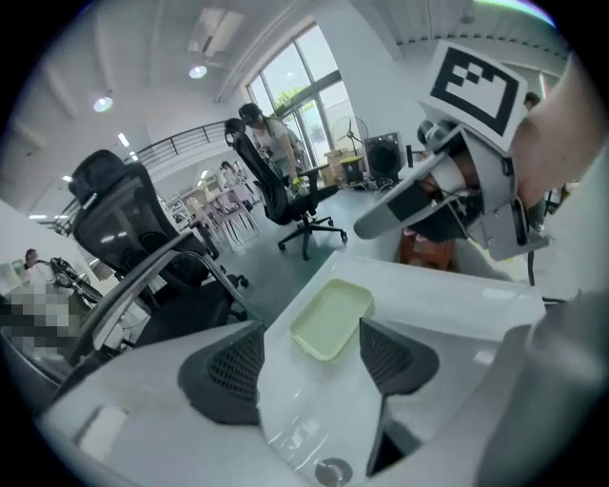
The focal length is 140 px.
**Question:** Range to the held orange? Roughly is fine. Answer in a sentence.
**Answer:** I don't see any held orange in this image.

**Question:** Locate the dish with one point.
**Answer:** x=331, y=320

